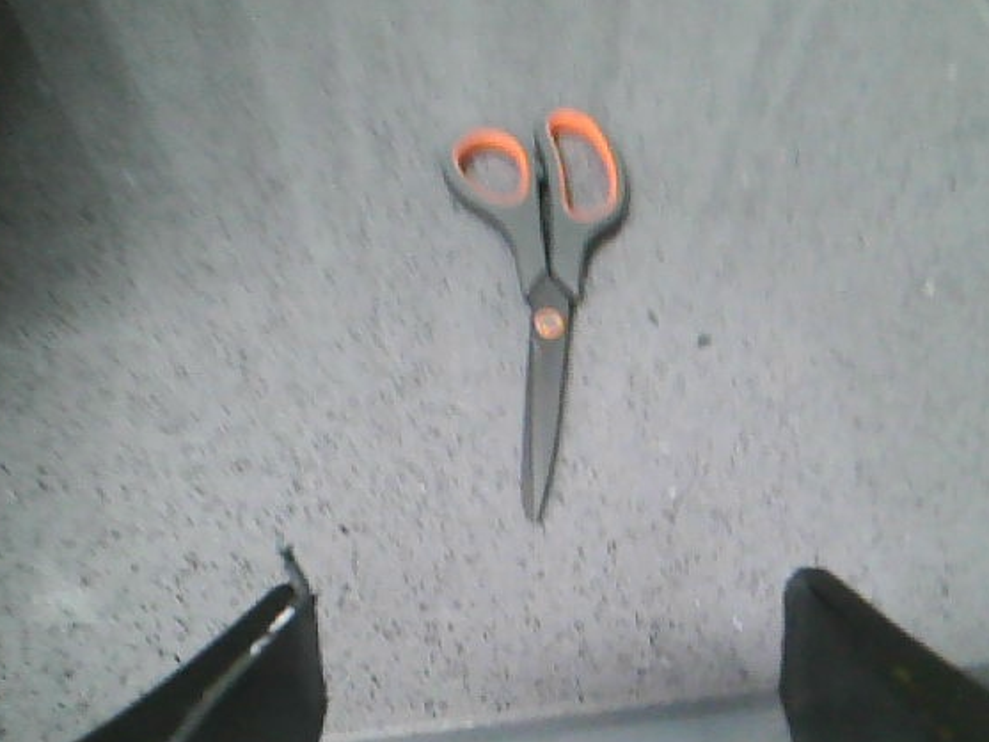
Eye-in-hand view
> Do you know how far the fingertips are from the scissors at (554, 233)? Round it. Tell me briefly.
Approximately 26 centimeters.
